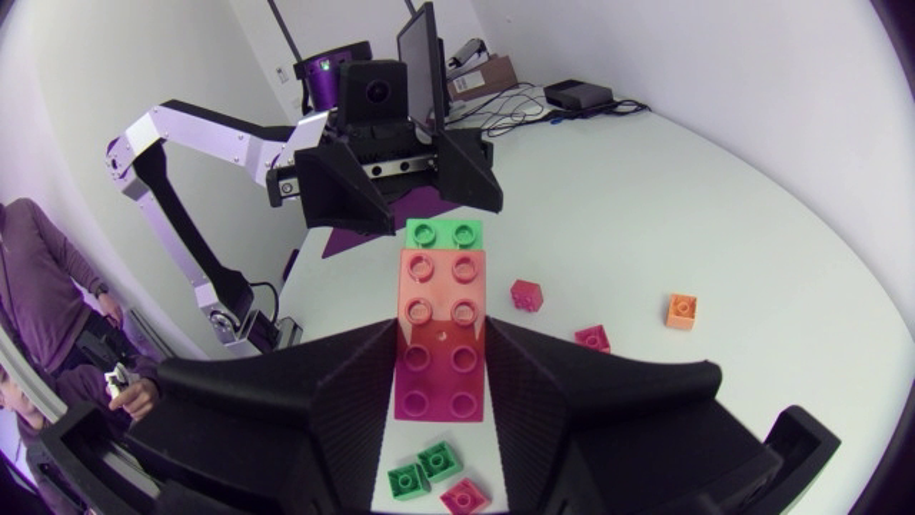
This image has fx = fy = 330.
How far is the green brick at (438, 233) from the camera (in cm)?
13.4
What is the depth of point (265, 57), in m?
2.16
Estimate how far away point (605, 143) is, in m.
0.63
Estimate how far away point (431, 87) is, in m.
0.79
